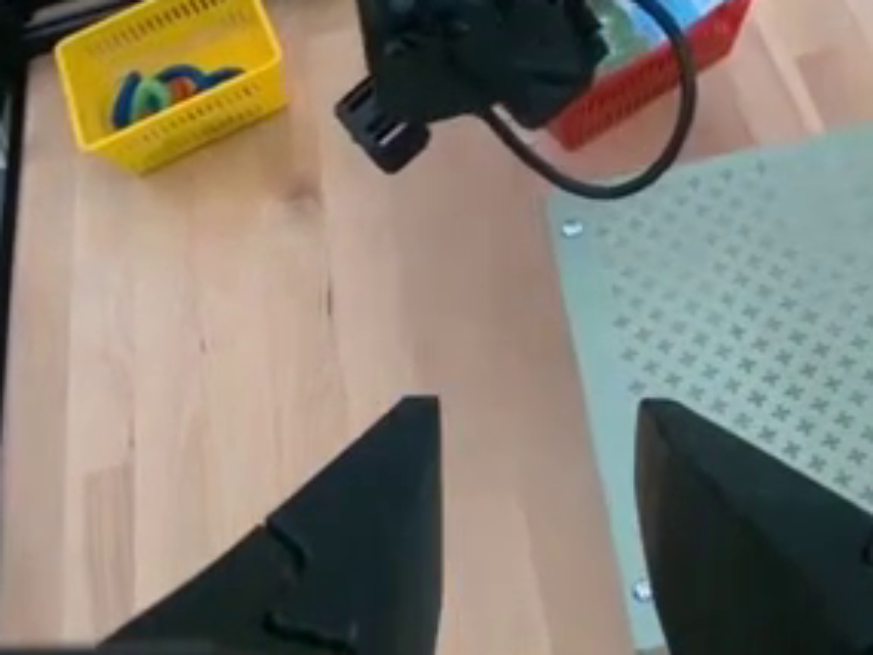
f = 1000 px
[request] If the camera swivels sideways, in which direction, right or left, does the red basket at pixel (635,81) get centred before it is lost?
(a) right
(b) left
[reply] a
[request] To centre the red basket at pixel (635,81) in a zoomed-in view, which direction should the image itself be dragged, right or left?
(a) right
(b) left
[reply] b
